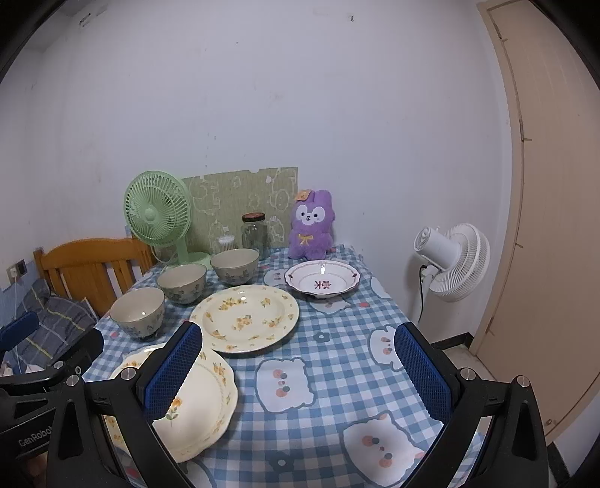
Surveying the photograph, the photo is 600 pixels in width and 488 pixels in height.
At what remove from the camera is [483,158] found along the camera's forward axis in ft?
2.328

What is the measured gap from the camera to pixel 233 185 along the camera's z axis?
711 millimetres

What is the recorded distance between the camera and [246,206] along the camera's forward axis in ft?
2.428

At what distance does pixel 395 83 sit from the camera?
0.599 metres

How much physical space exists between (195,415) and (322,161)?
735 millimetres

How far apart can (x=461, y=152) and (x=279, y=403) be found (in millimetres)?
1035

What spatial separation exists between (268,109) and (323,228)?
1.399 ft

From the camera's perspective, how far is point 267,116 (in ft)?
2.078

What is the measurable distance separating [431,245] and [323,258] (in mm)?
351

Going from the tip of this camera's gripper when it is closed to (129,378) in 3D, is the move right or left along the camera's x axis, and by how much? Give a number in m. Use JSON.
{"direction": "left", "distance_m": 0.061}

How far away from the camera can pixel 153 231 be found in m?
0.524

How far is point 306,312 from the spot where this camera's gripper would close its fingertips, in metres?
0.335

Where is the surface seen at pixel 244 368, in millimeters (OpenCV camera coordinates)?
(-83, 169, 321)

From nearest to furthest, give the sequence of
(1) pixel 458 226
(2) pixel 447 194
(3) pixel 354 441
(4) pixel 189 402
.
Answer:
(3) pixel 354 441 < (4) pixel 189 402 < (1) pixel 458 226 < (2) pixel 447 194

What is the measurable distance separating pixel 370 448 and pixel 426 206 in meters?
0.838

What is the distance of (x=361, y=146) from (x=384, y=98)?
21.2cm

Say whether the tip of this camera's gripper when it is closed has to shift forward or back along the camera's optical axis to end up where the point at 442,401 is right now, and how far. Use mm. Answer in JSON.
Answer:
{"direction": "back", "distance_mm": 71}

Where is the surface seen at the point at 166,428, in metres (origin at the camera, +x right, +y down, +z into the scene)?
(-0.168, 0.217, 0.200)

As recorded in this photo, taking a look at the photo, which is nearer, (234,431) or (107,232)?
(234,431)

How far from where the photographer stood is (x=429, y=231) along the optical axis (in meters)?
0.652

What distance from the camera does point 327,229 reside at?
27.02 inches

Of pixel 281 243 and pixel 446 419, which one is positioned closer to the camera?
pixel 446 419

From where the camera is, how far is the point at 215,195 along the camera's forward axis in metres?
0.715

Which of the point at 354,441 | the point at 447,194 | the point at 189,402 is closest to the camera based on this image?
the point at 354,441

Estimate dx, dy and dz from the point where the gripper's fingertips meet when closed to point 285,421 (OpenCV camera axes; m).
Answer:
(-0.016, 0.165, 0.105)

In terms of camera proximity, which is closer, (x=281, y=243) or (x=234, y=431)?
(x=234, y=431)

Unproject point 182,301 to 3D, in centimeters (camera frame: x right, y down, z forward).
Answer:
(-25.6, 9.7, 46.2)
